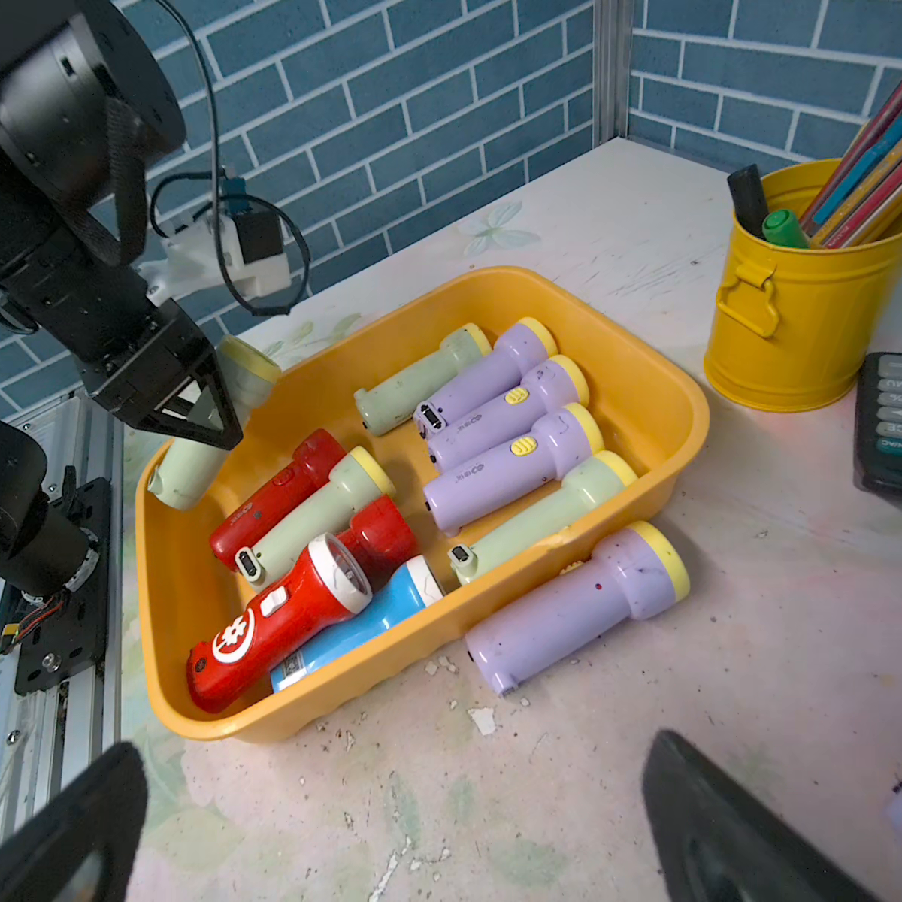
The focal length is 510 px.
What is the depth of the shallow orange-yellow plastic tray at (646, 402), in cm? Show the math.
True span ≈ 35.5 cm
Edges: (142, 643), (642, 342)
Span in pixels = sqrt((642 - 142)^2 + (643 - 342)^2) = 584 px
Distance = focal length * true span / span in pixels = 510 * 35.5 / 584 = 31.0 cm
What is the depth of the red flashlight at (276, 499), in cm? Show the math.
True span ≈ 12.1 cm
Edges: (218, 558), (336, 440)
Span in pixels = sqrt((336 - 218)^2 + (558 - 440)^2) = 167 px
Distance = focal length * true span / span in pixels = 510 * 12.1 / 167 = 37.0 cm
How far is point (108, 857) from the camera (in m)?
0.08
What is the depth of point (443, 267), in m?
0.59
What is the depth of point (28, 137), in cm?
19.9
